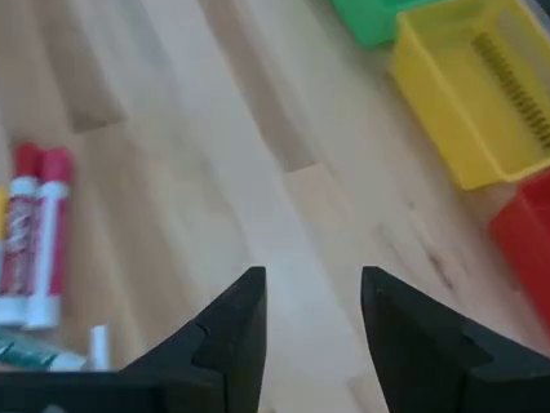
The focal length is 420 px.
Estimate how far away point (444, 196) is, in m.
0.333
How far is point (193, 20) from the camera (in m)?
0.357
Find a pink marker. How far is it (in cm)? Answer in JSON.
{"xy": [49, 236], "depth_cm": 26.4}
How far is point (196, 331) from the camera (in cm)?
7.0
